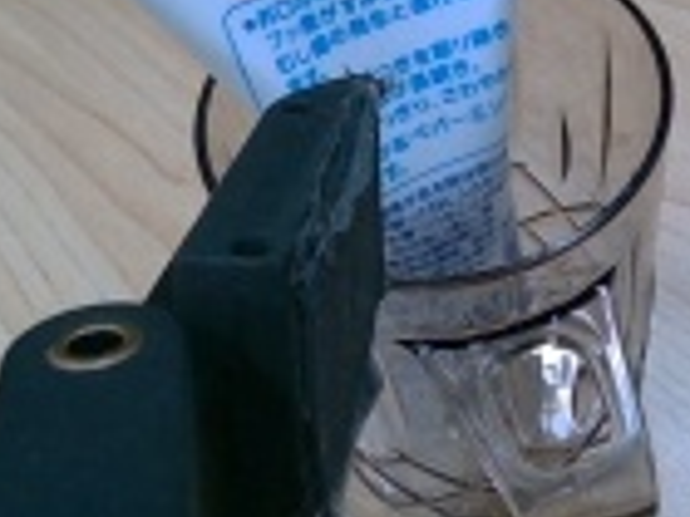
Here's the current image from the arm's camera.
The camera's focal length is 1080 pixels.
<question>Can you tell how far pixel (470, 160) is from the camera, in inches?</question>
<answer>5.9 inches</answer>
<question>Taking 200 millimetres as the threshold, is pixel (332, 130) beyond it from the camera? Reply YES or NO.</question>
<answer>NO</answer>
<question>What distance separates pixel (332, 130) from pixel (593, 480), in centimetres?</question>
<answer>8.6 centimetres</answer>
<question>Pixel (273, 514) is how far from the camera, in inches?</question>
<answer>3.2 inches</answer>
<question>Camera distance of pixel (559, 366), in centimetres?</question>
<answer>16.1 centimetres</answer>
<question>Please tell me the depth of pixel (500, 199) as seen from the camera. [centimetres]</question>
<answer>15.8 centimetres</answer>
